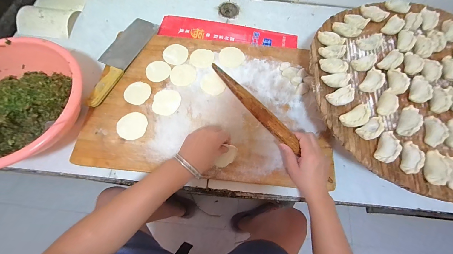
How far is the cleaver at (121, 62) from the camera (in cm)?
51.1
